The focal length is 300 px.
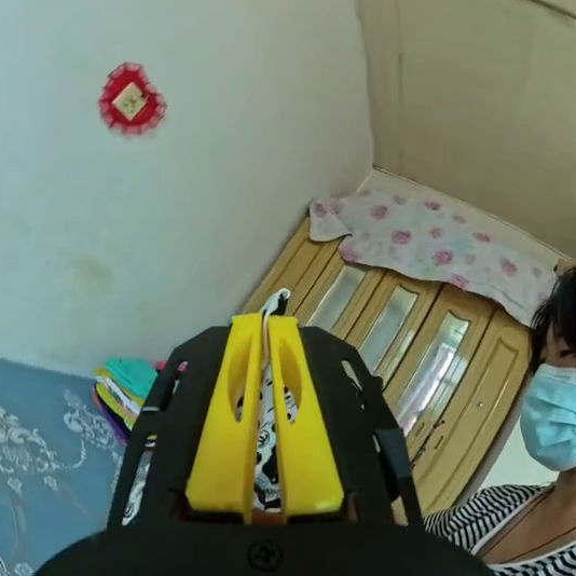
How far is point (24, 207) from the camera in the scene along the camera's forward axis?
112.6 centimetres

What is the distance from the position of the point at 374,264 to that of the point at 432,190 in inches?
60.60

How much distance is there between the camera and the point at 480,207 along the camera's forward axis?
335.2 centimetres

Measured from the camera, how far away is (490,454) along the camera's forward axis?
2.295 metres

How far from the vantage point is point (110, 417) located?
152.0 centimetres

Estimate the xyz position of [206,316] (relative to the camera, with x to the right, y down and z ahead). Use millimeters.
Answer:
(-776, 264, 2806)

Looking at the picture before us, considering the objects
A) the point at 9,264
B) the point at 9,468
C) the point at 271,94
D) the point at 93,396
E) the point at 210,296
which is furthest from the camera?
the point at 210,296

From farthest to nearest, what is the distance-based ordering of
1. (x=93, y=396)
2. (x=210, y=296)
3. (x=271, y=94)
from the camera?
(x=210, y=296) → (x=271, y=94) → (x=93, y=396)

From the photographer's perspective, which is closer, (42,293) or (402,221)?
(42,293)

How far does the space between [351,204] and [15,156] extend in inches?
124.85

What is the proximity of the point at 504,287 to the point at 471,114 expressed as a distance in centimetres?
173.7

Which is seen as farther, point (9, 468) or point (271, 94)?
point (271, 94)

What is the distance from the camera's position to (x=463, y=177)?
319.5 centimetres

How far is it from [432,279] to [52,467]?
319.7cm

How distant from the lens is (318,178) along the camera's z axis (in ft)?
10.837

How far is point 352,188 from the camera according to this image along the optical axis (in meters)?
4.034

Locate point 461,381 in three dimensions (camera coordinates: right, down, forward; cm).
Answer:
(164.1, 82.0, 249.5)

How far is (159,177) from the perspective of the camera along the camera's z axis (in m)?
1.755

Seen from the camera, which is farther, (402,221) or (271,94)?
(402,221)

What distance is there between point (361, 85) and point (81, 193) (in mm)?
3187

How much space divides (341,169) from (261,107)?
1724mm

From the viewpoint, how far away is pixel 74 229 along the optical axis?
1.418 meters

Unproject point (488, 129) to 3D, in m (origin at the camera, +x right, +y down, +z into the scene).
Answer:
(2.026, -1.645, 2.504)
